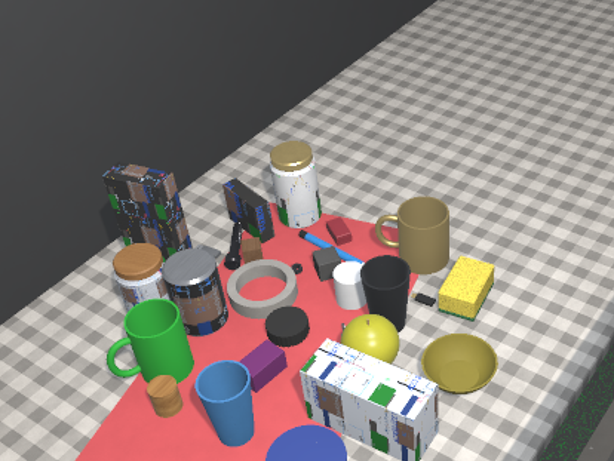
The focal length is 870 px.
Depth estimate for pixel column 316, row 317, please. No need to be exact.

1.3 m

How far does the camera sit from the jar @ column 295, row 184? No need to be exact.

1.4 m

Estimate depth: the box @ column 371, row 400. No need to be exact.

1.0 m

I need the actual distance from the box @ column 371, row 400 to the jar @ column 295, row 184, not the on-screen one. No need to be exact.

0.4 m

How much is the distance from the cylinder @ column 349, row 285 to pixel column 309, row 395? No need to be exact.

0.2 m

